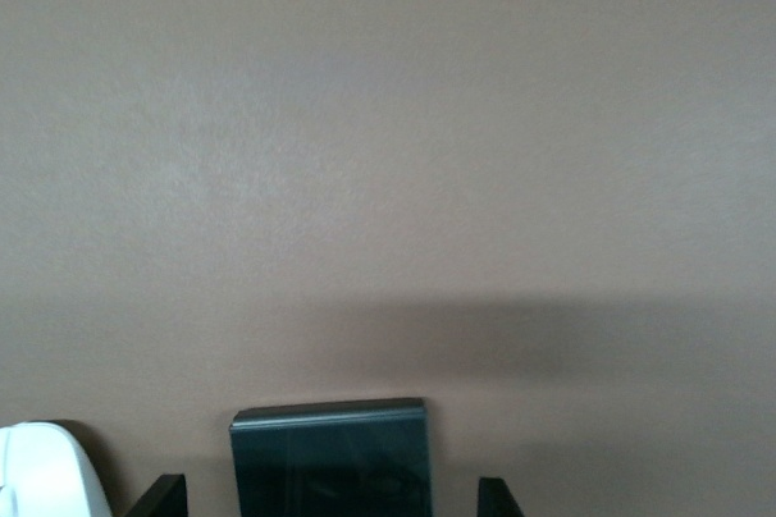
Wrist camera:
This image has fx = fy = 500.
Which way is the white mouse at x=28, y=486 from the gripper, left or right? Confirmed: left.
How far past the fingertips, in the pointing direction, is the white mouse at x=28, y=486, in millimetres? Close to 16 millimetres.
